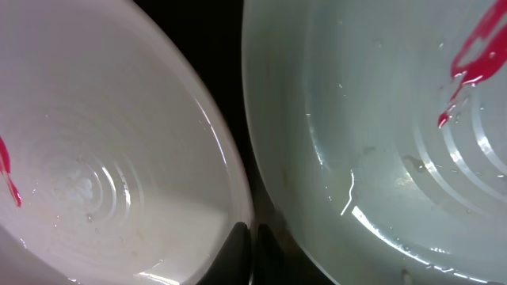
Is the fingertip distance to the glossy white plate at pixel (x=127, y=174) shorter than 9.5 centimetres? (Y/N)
Y
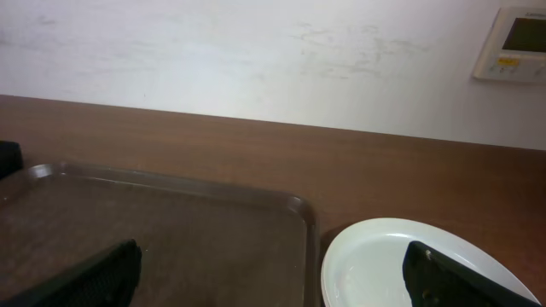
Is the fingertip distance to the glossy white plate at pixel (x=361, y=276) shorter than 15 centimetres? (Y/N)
N
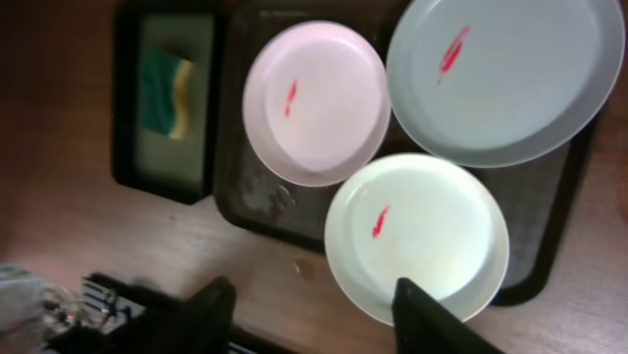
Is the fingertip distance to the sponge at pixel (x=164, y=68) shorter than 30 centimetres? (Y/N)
N
